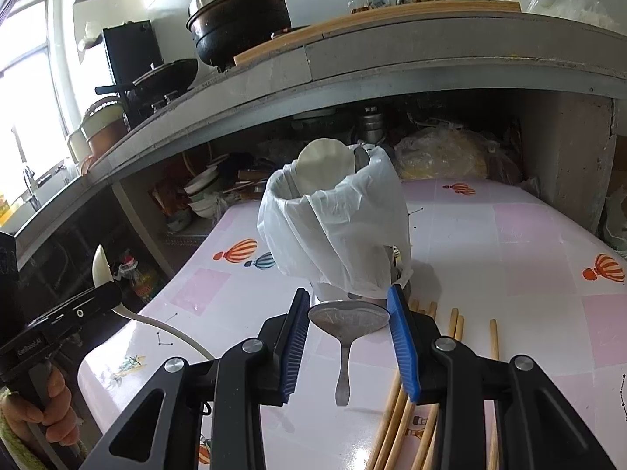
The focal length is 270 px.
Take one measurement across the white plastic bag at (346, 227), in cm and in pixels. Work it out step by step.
Real span ≈ 12.7 cm
Edges: (265, 240), (407, 218)
Span in pixels = sqrt((407 - 265)^2 + (240 - 218)^2) = 144 px
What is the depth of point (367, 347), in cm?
25.8
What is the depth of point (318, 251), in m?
0.208
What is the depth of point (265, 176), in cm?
76.0
